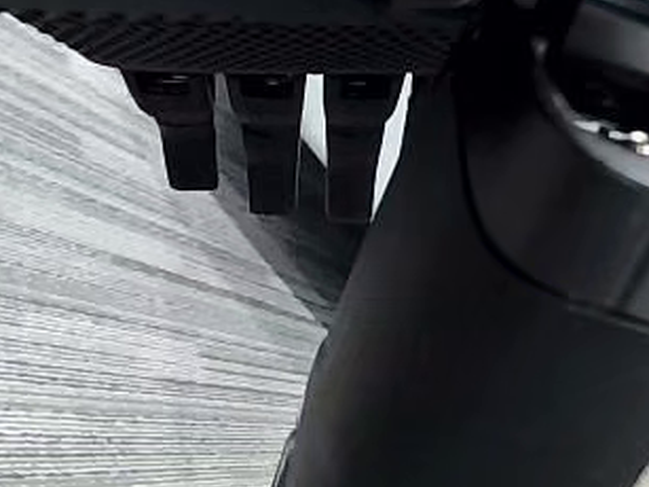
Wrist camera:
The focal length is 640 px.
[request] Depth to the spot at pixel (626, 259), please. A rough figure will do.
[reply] Roughly 62 mm
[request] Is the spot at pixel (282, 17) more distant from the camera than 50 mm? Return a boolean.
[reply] True
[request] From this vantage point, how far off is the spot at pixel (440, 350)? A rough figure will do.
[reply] Roughly 77 mm
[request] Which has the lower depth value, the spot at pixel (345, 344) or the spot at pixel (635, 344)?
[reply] The spot at pixel (635, 344)
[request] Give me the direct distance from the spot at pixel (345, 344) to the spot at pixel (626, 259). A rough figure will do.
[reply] Roughly 41 mm
